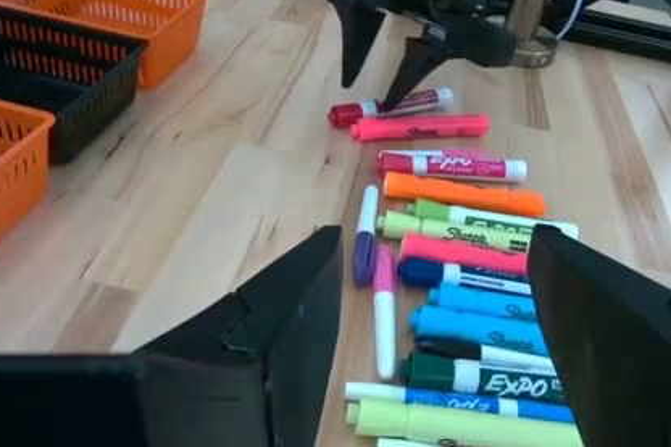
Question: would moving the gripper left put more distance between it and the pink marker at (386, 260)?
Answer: no

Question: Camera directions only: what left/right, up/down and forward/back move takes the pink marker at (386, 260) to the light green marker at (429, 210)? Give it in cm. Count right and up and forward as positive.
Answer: [3.0, 2.8, 3.5]

